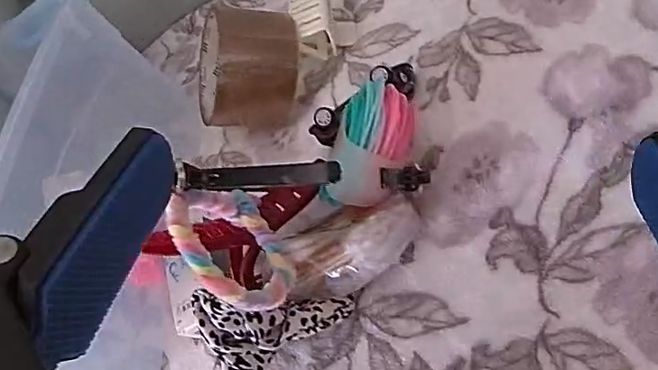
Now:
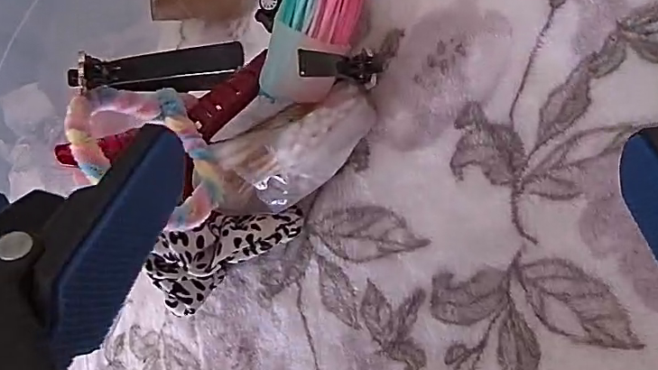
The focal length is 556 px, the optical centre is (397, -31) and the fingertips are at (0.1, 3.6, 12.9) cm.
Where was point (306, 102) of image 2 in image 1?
[359, 206]
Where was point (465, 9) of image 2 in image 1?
[497, 131]
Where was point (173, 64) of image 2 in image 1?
[263, 175]
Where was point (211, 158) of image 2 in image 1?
[283, 251]
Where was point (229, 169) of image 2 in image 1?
[302, 260]
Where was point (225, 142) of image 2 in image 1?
[294, 237]
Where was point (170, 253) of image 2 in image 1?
[242, 330]
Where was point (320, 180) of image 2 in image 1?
[379, 271]
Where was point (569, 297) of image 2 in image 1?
[586, 357]
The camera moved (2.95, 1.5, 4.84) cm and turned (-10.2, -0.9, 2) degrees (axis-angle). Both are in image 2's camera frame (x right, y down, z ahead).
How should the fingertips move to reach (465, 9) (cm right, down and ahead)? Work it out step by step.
Same point in image 1: (497, 131)
Lens distortion: too large to triangulate
Depth ≈ 24.9 cm
Right of the camera = (x − centre x) × depth / focal length = (465 − 397) × 24.9 / 556 = 3.0 cm
Down from the camera = (y − centre y) × depth / focal length = (9 − (-31)) × 24.9 / 556 = 1.8 cm
Offset = (right, down, depth) − fingertips = (3.0, 1.8, 24.9) − (0.1, 3.6, 12.9) = (2.9, -1.8, 12.0) cm
Would closing now pinch that exact spot? no
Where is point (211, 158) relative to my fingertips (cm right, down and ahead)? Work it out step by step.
Same point in image 1: (283, 251)
Lens distortion: large, but it mostly cancels out here
With the camera's turn undone = (283, 251) rotated by (10.2, 0.9, -2) degrees = (307, 138)
Parallax in x = 307 − 211 = 96 px
Pixels from centre = 307 − 397 = -90 px
Depth = (focal length × move right − pixels from centre × move ahead) / parallax = (556 × 2.95 − (-90) × 4.84) / 96 = (1640.2 − (-435.6)) / 96 = 2075.8 / 96 = 21.6 cm
Right of the camera ≈ -7.9 cm
Down from the camera ≈ 8.0 cm
Offset = (right, down, depth) − fingertips = (-7.9, 8.0, 21.6) − (0.1, 3.6, 12.9) = (-8.0, 4.4, 8.7) cm
Would closing now pinch that exact spot? no
